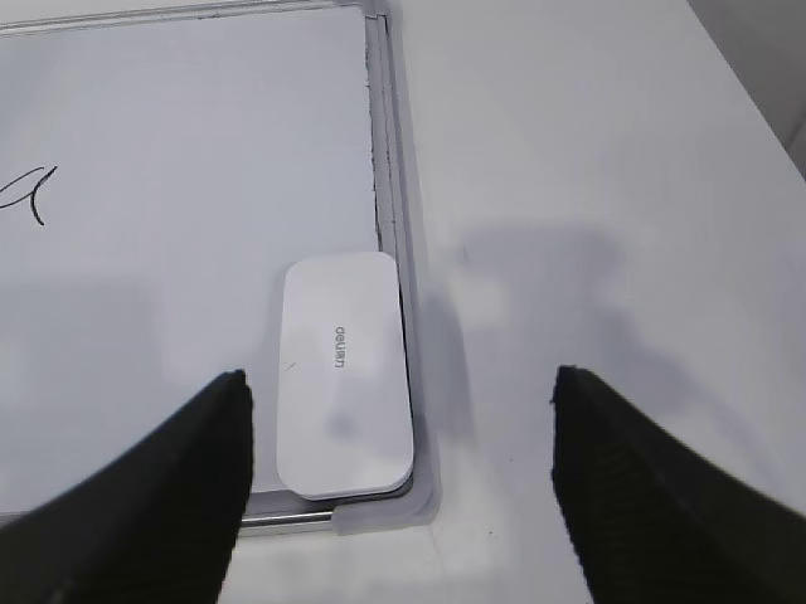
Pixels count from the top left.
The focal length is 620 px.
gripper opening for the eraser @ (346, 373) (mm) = 62
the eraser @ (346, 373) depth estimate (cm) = 29.1
